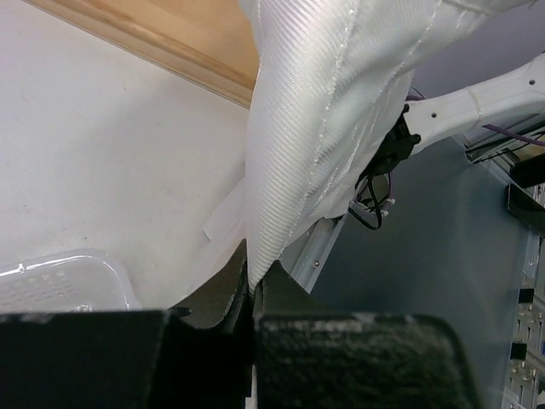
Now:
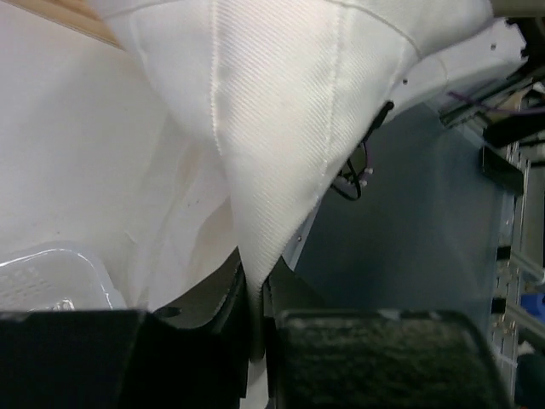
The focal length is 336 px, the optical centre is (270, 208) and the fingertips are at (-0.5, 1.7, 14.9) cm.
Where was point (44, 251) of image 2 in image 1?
[73, 257]
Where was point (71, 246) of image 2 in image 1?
[99, 254]
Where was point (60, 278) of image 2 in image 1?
[85, 283]
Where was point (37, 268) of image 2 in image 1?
[64, 273]
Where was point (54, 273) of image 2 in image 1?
[79, 278]
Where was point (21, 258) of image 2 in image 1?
[51, 262]
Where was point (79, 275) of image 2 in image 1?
[103, 282]
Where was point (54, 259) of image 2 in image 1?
[81, 265]
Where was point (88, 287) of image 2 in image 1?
[109, 294]
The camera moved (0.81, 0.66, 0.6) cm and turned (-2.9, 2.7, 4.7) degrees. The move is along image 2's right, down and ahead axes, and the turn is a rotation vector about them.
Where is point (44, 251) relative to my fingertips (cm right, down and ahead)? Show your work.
In image 1: (73, 257)
Lens distortion: small, but the point shifts too little to triangulate reliably
Estimated depth: about 28.5 cm
Right of the camera: about -19.4 cm
Down from the camera: about 3.7 cm
From the fingertips = (right, down, depth) - fingertips = (-19.4, 3.7, 28.5) - (-0.5, 1.7, 14.9) = (-18.9, 2.0, 13.6) cm
Would the fingertips close on that exact spot? no
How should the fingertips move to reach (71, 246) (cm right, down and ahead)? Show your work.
In image 1: (99, 254)
Lens distortion: small
With the camera's turn undone = (99, 254) rotated by (2.9, -2.7, -4.7) degrees = (84, 252)
Parallax in x = 84 - 71 = 13 px
Pixels from centre = 84 - 270 = -186 px
Depth = (focal length * move right - pixels from centre * move ahead) / parallax = (336 * 0.81 - (-186) * 0.6) / 13 = (272.16 - (-111.6)) / 13 = 383.76 / 13 = 29.5 cm
Right of the camera: about -17.7 cm
Down from the camera: about 3.4 cm
From the fingertips = (right, down, depth) - fingertips = (-17.7, 3.4, 29.5) - (-0.5, 1.7, 14.9) = (-17.2, 1.7, 14.6) cm
Would the fingertips close on that exact spot? no
